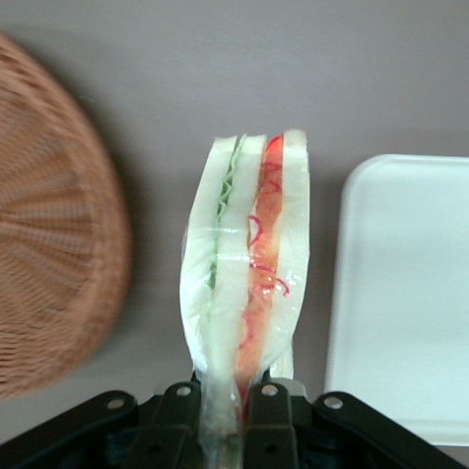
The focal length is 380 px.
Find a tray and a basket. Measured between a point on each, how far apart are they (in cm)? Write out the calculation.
Tray: pixel (461, 292), depth ≈ 32.4 cm
Basket: pixel (18, 223), depth ≈ 30.5 cm
Offset across the image ≈ 37.0 cm
Depth offset = 32.4 − 30.5 = 1.9 cm
Total distance = √(offset across the image² + depth offset²) = √(37.0² + 1.9²) = 37.0 cm
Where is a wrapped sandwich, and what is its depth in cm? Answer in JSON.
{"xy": [247, 262], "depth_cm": 13.3}
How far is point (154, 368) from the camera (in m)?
0.353
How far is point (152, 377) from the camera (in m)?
0.356
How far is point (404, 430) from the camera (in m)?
0.098
